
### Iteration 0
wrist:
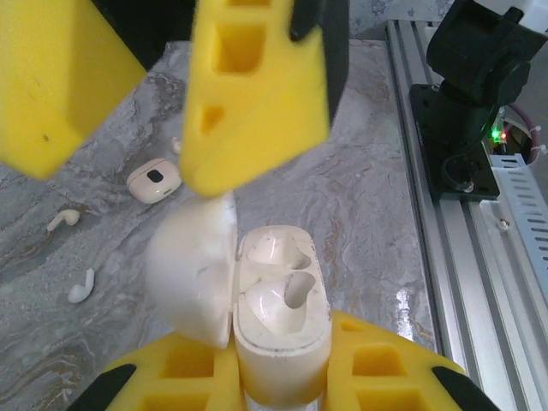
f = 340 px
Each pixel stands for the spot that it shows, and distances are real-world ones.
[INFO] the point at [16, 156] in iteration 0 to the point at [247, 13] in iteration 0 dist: 2 inches

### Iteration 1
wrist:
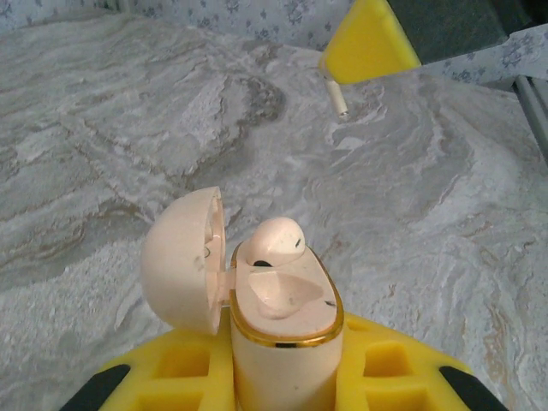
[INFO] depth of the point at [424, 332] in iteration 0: 11 inches
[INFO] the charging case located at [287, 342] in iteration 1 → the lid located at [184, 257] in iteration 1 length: 1 inch
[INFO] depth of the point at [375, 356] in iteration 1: 3 inches
